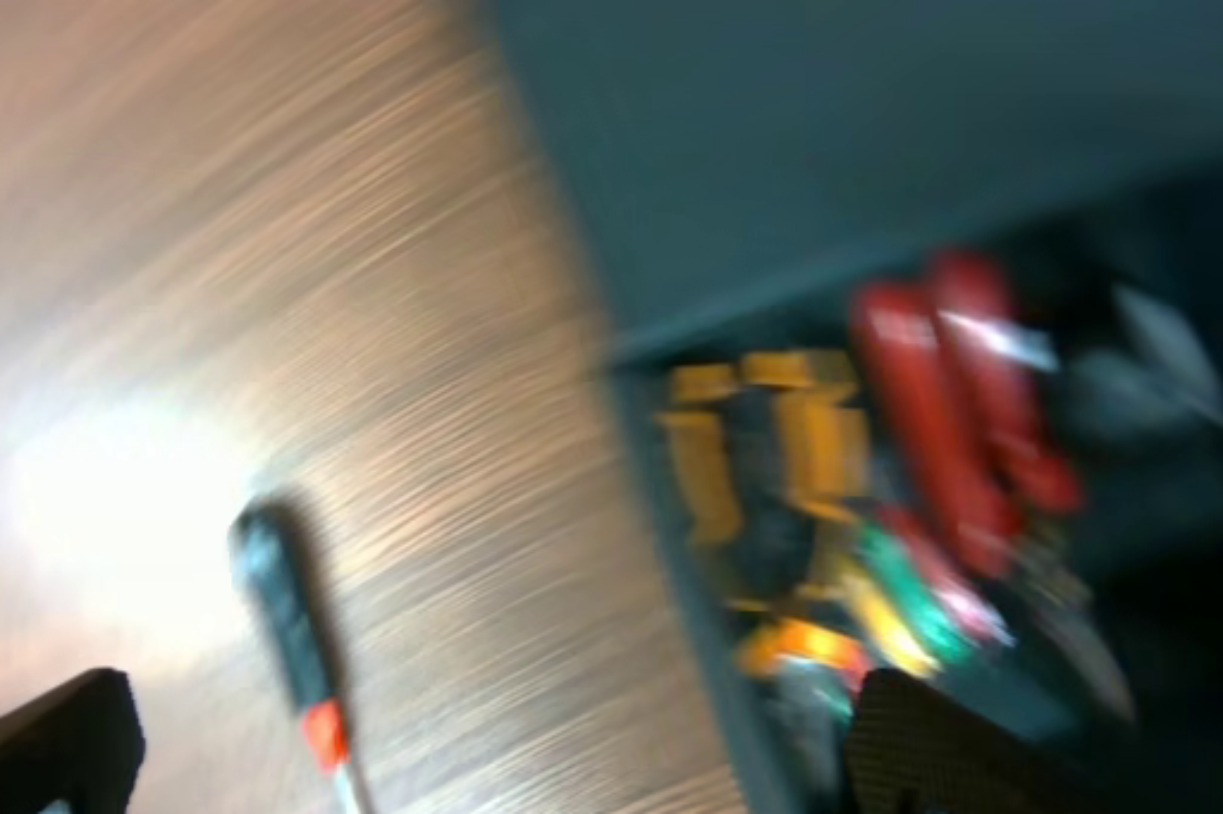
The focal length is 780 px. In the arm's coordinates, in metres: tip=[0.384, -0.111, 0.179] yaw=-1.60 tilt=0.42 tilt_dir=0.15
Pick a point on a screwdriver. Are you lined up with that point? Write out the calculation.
Screwdriver: pixel (268, 562)
Going straight down, the gripper lands at: (539, 504)
Gap right in the image ≈ -0.094 m
Gap up in the image ≈ -0.020 m
Image right, in the arm's axes = (cos(yaw), sin(yaw)) = (cos(-1.60), sin(-1.60)) = (-0.029, -1.000)
Image up, in the arm's axes = (-sin(yaw), cos(yaw)) = (1.000, -0.029)
Move = gap right × image right + gap up × image up = -0.094 × (-0.029, -1.000) + (-0.020) × (1.000, -0.029) = (-0.017, 0.095) m
Target = tip + move = (0.384, -0.111) + (-0.017, 0.095) = (0.367, -0.016) m
Length of the move = √((-0.017)² + 0.095²) = 0.097 m
Lined up (within 0.02 m)? 0.097 ≥ 0.02, so no
